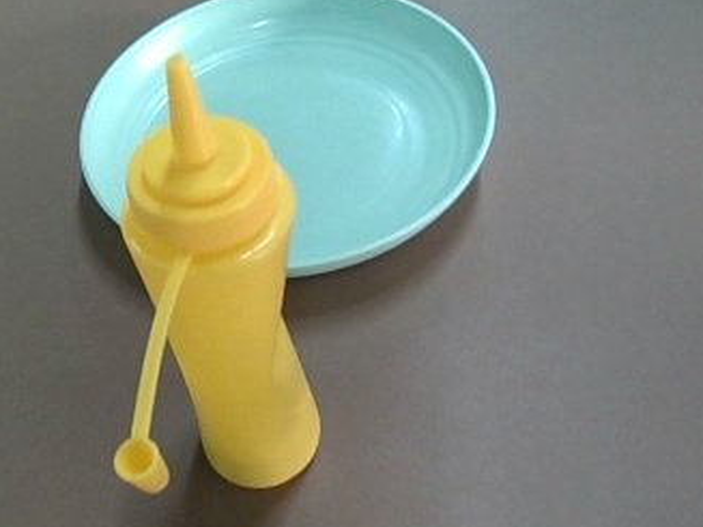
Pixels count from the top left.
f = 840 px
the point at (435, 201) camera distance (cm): 38
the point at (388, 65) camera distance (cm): 45
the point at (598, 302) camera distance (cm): 36
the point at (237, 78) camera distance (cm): 45
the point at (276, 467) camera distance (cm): 30
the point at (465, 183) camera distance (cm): 37
